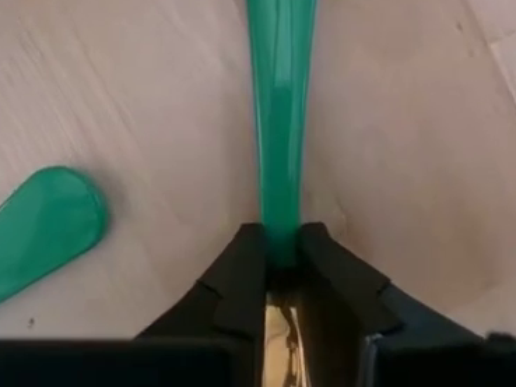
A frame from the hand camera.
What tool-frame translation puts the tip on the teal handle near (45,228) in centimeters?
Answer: left: 5.4 cm / up: 0.8 cm / back: 0.5 cm
